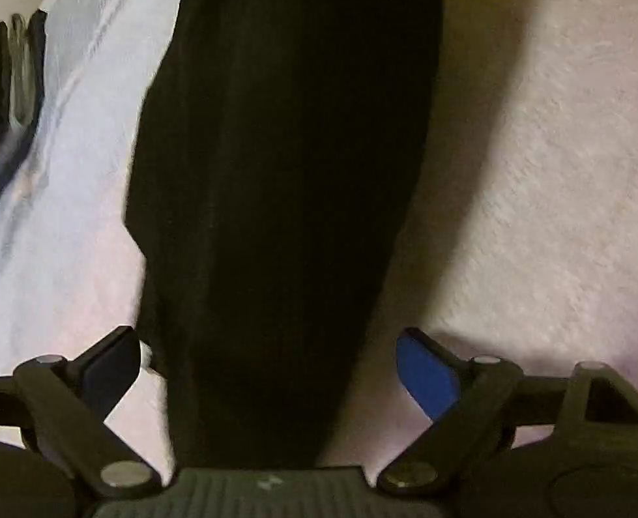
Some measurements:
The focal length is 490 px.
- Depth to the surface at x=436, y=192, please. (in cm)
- Around 16.6 cm
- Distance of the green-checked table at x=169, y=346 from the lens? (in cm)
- I can't see the green-checked table here.
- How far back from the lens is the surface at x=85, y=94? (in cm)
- Around 41.5 cm
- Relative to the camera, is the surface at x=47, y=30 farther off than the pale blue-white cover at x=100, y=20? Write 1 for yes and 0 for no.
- 1
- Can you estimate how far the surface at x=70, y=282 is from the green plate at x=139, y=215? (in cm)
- No green plate in view, so I can't say.
